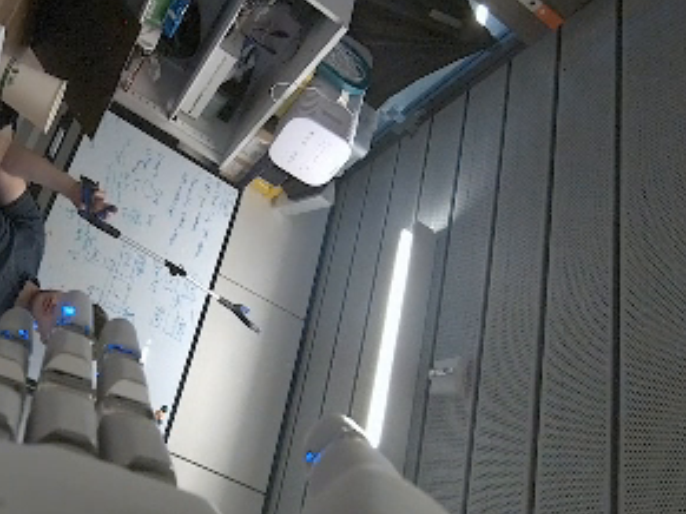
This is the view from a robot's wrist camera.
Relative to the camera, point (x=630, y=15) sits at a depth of 2.21 meters.
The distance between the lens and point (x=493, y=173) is 2.35 meters.
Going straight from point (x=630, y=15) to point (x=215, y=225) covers 1.57 meters.
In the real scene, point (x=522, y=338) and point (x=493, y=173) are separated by 0.70 meters, point to point.
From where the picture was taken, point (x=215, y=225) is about 2.41 meters away.
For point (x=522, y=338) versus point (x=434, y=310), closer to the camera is point (x=522, y=338).
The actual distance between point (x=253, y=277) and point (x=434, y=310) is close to 0.89 meters.
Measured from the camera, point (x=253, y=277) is 2.67 meters away.
